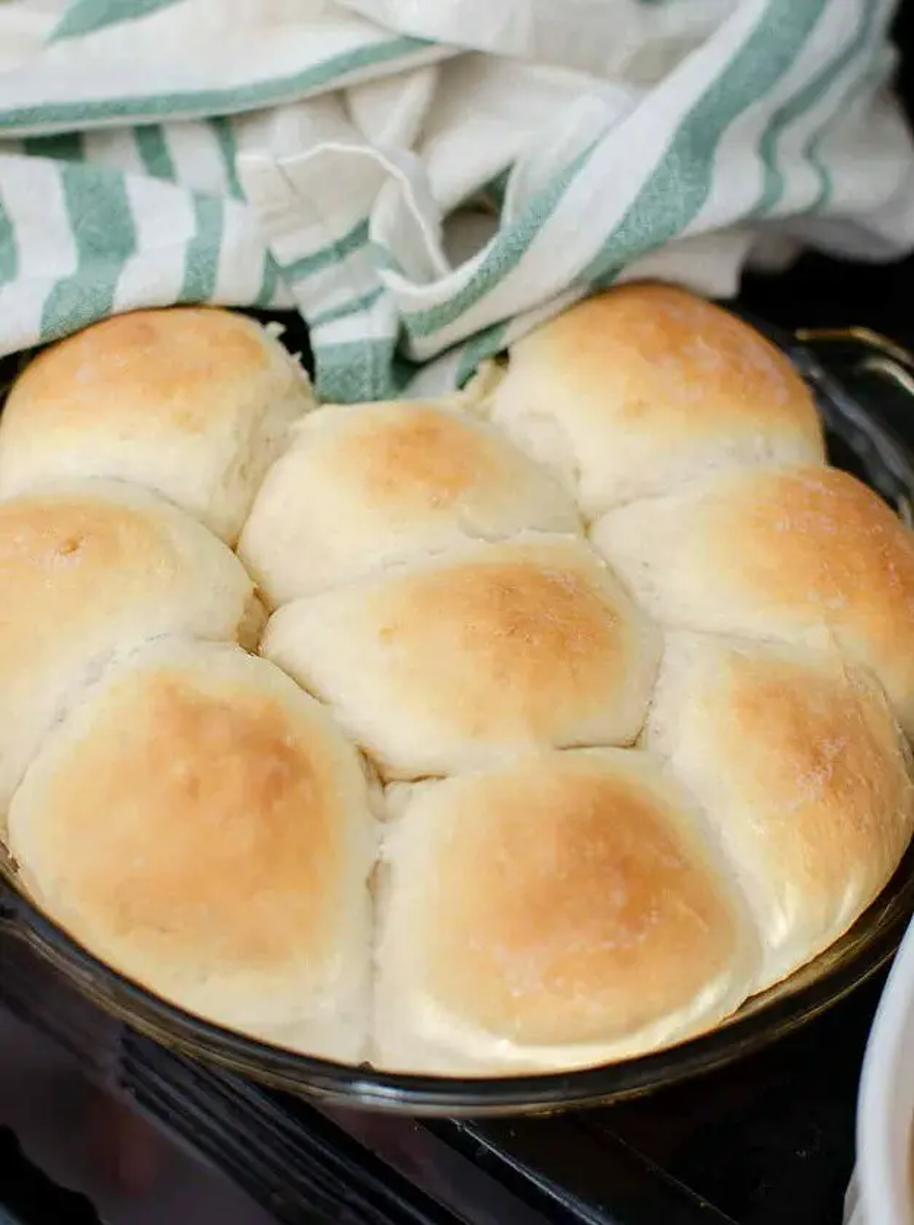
the dinner roll at (210, 843) width across	6.8 cm.
the baked bread at (474, 655) overall length	8.6 cm.
spatial distance the baked bread at (474, 655) to the dinner roll at (210, 843)	7.1 cm.
